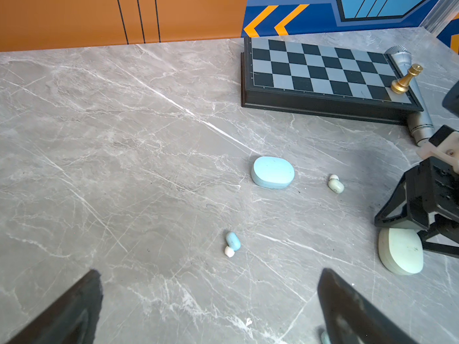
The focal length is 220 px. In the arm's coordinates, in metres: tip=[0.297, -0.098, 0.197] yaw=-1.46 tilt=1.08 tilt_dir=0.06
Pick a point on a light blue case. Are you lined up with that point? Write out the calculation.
Light blue case: at (272, 171)
Going straight down, the gripper lands at: (194, 307)
Offset right in the image: about 0.105 m
Offset up in the image: about 0.150 m
Image right, in the arm's axes = (cos(yaw), sin(yaw)) = (cos(-1.46), sin(-1.46)) = (0.111, -0.994)
Image up, in the arm's axes = (-sin(yaw), cos(yaw)) = (0.994, 0.111)
Move = offset right * image right + offset up * image up = 0.105 * (0.111, -0.994) + 0.150 * (0.994, 0.111) = (0.161, -0.088) m
Target = tip + move = (0.297, -0.098) + (0.161, -0.088) = (0.458, -0.186) m
Distance to move = sqrt(0.161^2 + (-0.088)^2) = 0.183 m
Lined up (within 0.02 m)? 0.183 >= 0.02, so no
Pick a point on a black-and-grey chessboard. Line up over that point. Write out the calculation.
Black-and-grey chessboard: at (307, 78)
Going straight down, the gripper lands at: (194, 307)
Offset right in the image: about 0.199 m
Offset up in the image: about 0.329 m
Image right, in the arm's axes = (cos(yaw), sin(yaw)) = (cos(-1.46), sin(-1.46)) = (0.111, -0.994)
Image up, in the arm's axes = (-sin(yaw), cos(yaw)) = (0.994, 0.111)
Move = offset right * image right + offset up * image up = 0.199 * (0.111, -0.994) + 0.329 * (0.994, 0.111) = (0.349, -0.161) m
Target = tip + move = (0.297, -0.098) + (0.349, -0.161) = (0.646, -0.259) m
Distance to move = sqrt(0.349^2 + (-0.161)^2) = 0.384 m
Lined up before the move (within 0.02 m)? 0.384 >= 0.02, so no
